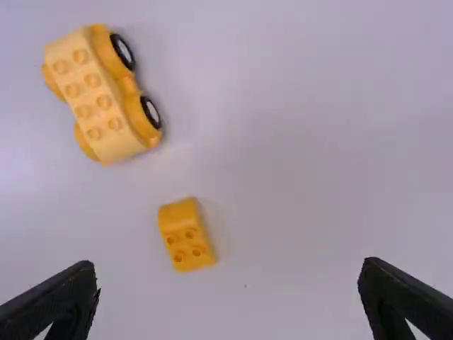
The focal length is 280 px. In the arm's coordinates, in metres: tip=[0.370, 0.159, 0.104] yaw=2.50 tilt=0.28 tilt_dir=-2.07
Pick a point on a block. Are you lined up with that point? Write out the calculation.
Block: at (181, 224)
Going straight down, the gripper lands at: (236, 185)
Offset right in the picture ~ -0.044 m
Offset up in the picture ~ -0.027 m
Picture right, in the arm's axes = (cos(yaw), sin(yaw)) = (cos(2.50), sin(2.50)) = (-0.801, 0.598)
Picture up, in the arm's axes = (-sin(yaw), cos(yaw)) = (-0.598, -0.801)
Move = offset right * picture right + offset up * picture up = -0.044 * (-0.801, 0.598) + (-0.027) * (-0.598, -0.801) = (0.051, -0.005) m
New position = tip + move = (0.370, 0.159) + (0.051, -0.005) = (0.421, 0.154) m
Length of the move = sqrt(0.051**2 + (-0.005)**2) = 0.051 m
Lined up (within 0.02 m)? 0.051 >= 0.02, so no
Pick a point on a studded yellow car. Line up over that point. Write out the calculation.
Studded yellow car: at (88, 65)
Going straight down, the gripper lands at: (236, 185)
Offset right in the picture ~ -0.096 m
Offset up in the picture ~ 0.090 m
Picture right, in the arm's axes = (cos(yaw), sin(yaw)) = (cos(2.50), sin(2.50)) = (-0.801, 0.598)
Picture up, in the arm's axes = (-sin(yaw), cos(yaw)) = (-0.598, -0.801)
Move = offset right * picture right + offset up * picture up = -0.096 * (-0.801, 0.598) + 0.090 * (-0.598, -0.801) = (0.023, -0.129) m
New position = tip + move = (0.370, 0.159) + (0.023, -0.129) = (0.393, 0.030) m
Length of the move = sqrt(0.023**2 + (-0.129)**2) = 0.131 m
Lined up to begin with (within 0.02 m)? 0.131 >= 0.02, so no
